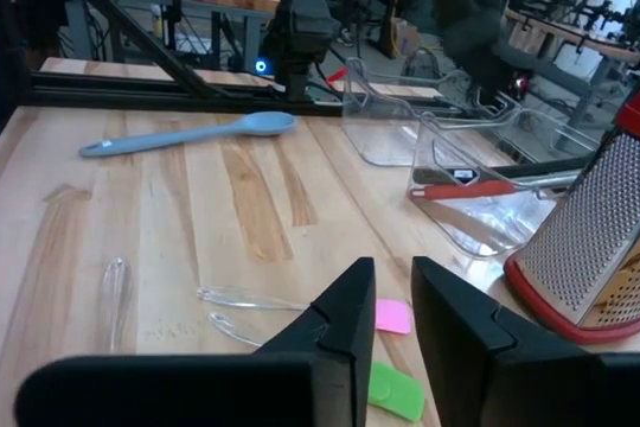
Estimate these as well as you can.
From the fingertips, how far forward (along the gripper axis) is the green block?
A. 177mm
B. 119mm
B.
Work out whether, in its camera frame, the gripper shifts up or down to point straight at the green block.
A. up
B. down
B.
